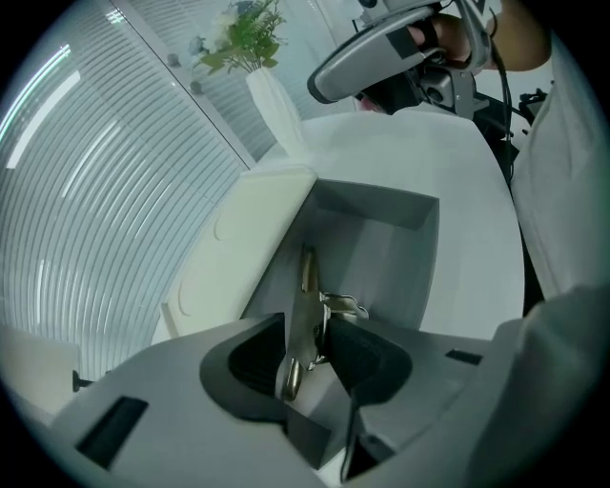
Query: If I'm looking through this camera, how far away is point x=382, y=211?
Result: approximately 148 mm
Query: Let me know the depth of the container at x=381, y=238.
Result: approximately 156 mm
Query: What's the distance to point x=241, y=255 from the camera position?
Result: approximately 135 mm
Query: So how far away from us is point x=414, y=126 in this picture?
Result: approximately 226 mm
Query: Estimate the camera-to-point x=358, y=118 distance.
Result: approximately 319 mm
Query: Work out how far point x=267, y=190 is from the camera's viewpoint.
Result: approximately 168 mm
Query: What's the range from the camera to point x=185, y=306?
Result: approximately 135 mm
